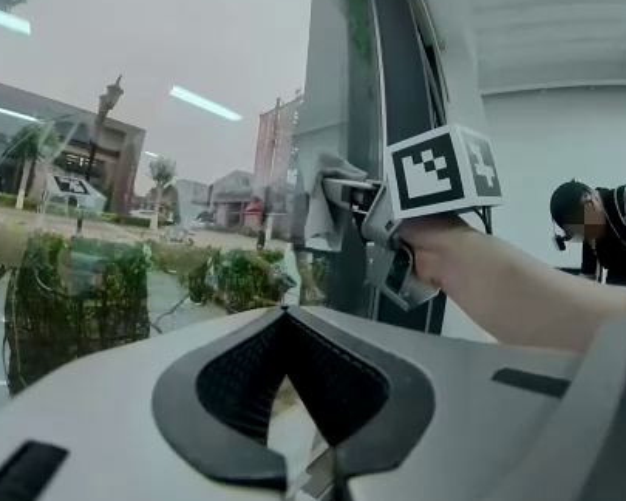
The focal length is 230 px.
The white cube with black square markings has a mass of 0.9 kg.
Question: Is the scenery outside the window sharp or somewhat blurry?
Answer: Somewhat blurry

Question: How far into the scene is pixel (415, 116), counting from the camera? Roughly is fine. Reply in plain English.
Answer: Judging by eye, pixel (415, 116) is 0.53 m from the camera.

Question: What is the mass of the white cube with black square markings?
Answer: The white cube with black square markings has a mass of 0.9 kg.

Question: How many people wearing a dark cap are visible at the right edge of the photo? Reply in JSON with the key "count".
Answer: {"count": 1}

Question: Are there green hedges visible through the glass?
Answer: Yes, green hedges can be seen through the glass.

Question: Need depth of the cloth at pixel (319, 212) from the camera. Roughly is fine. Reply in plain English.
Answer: The cloth at pixel (319, 212) has a depth from the camera of 0.31 m.

